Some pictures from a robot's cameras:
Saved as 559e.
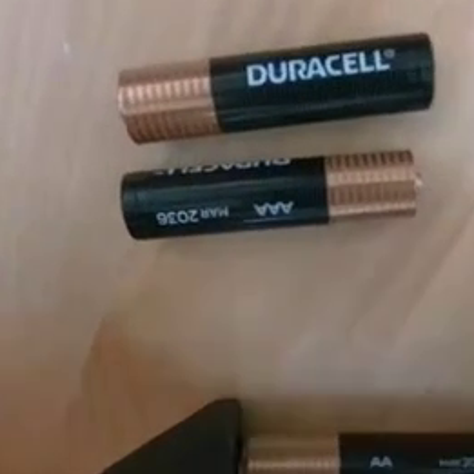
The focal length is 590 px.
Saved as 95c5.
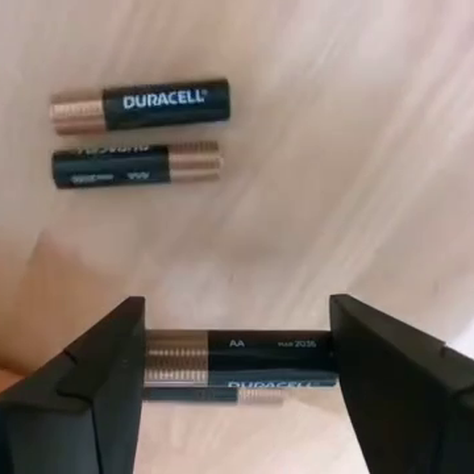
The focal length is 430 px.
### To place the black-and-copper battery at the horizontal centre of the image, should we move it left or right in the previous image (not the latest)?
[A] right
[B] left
B

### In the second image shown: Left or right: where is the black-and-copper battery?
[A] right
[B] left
B

